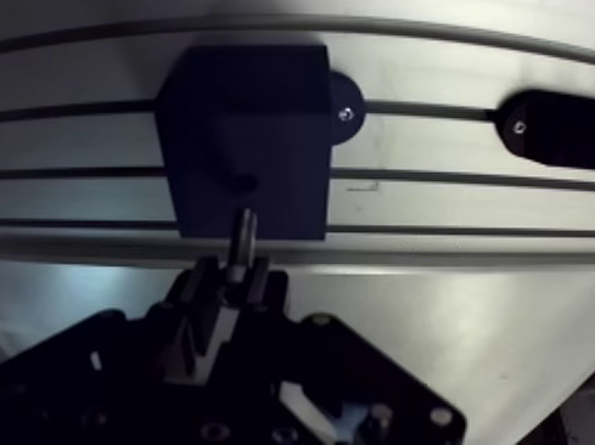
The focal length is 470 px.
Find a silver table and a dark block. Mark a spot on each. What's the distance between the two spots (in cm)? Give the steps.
Silver table: pixel (462, 219), depth ≈ 32.3 cm
Dark block: pixel (243, 120), depth ≈ 18.5 cm
Offset in the image plane ≈ 13.8 cm
Depth offset = 32.3 − 18.5 = 13.8 cm
Total distance = √(offset in the image plane² + depth offset²) = √(13.8² + 13.8²) = 19.5 cm
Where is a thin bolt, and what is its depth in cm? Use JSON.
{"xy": [241, 237], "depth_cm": 18.7}
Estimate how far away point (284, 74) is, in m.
0.206
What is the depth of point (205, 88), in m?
0.196
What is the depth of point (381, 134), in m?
0.272
